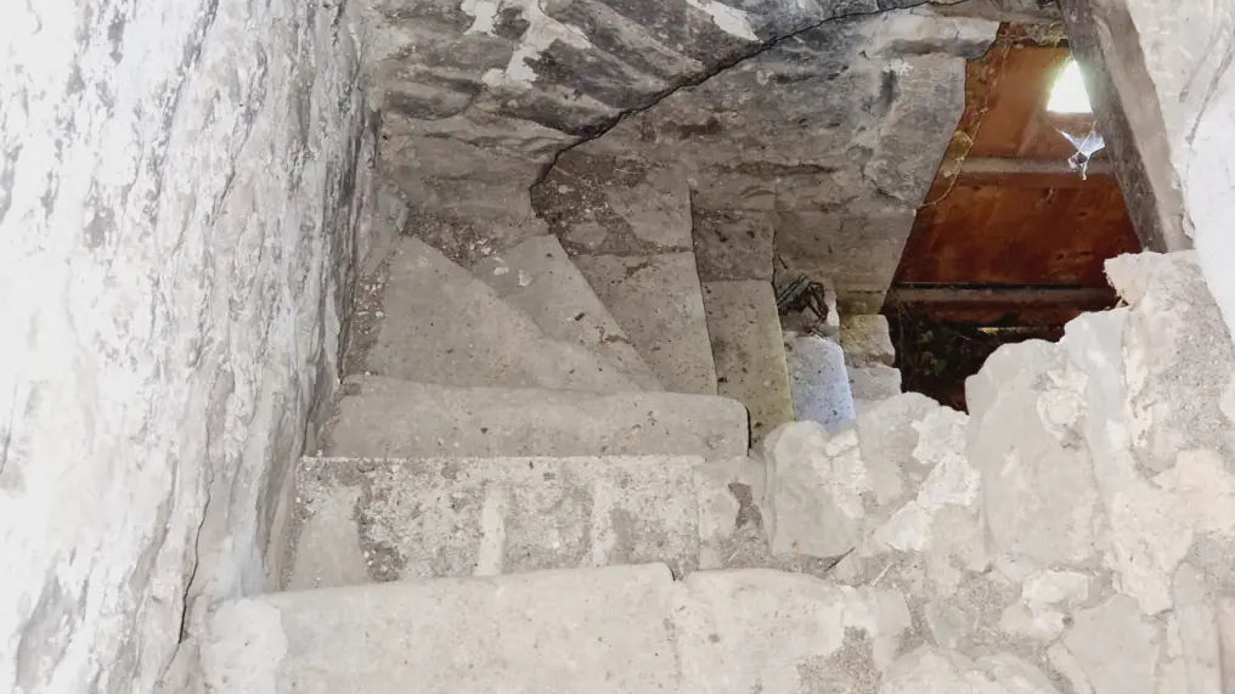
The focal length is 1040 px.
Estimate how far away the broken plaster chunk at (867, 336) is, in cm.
427.7
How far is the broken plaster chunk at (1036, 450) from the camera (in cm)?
139.8
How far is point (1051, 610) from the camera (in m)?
1.370
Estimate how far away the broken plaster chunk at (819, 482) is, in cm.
166.5
